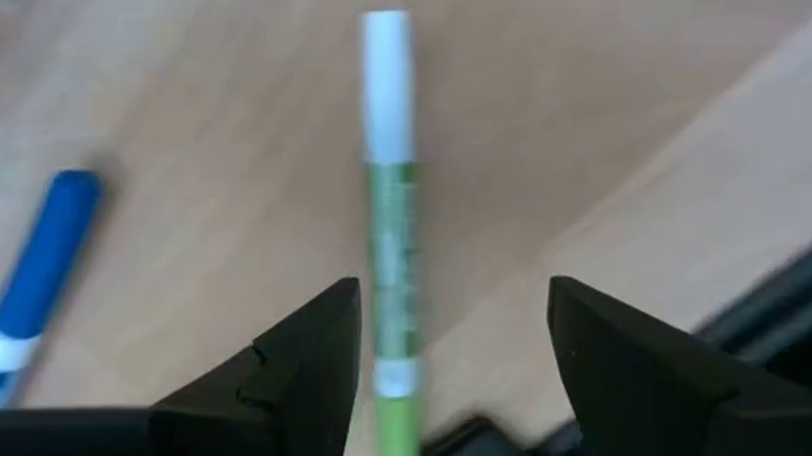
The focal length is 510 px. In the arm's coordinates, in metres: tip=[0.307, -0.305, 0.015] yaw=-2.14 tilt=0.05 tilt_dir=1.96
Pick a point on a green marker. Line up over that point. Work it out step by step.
Green marker: at (394, 233)
Where the gripper would land: (447, 251)
Offset right in the picture ~ -0.013 m
Offset up in the picture ~ 0.009 m
Picture right, in the arm's axes = (cos(yaw), sin(yaw)) = (cos(-2.14), sin(-2.14)) = (-0.539, -0.842)
Picture up, in the arm's axes = (-sin(yaw), cos(yaw)) = (0.842, -0.539)
Move = offset right * picture right + offset up * picture up = -0.013 * (-0.539, -0.842) + 0.009 * (0.842, -0.539) = (0.015, 0.006) m
Goal = tip + move = (0.307, -0.305) + (0.015, 0.006) = (0.322, -0.299) m
Distance to move = sqrt(0.015**2 + 0.006**2) = 0.016 m
Lined up before the move (within 0.02 m)? 0.016 < 0.02, so yes
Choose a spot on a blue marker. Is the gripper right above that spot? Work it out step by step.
Blue marker: at (30, 288)
Where the gripper would land: (447, 251)
Offset right in the picture ~ -0.105 m
Offset up in the picture ~ -0.007 m
Picture right, in the arm's axes = (cos(yaw), sin(yaw)) = (cos(-2.14), sin(-2.14)) = (-0.539, -0.842)
Picture up, in the arm's axes = (-sin(yaw), cos(yaw)) = (0.842, -0.539)
Move = offset right * picture right + offset up * picture up = -0.105 * (-0.539, -0.842) + (-0.007) * (0.842, -0.539) = (0.051, 0.092) m
Goal = tip + move = (0.307, -0.305) + (0.051, 0.092) = (0.358, -0.213) m
Distance to move = sqrt(0.051**2 + 0.092**2) = 0.105 m
Lined up (within 0.02 m)? 0.105 >= 0.02, so no
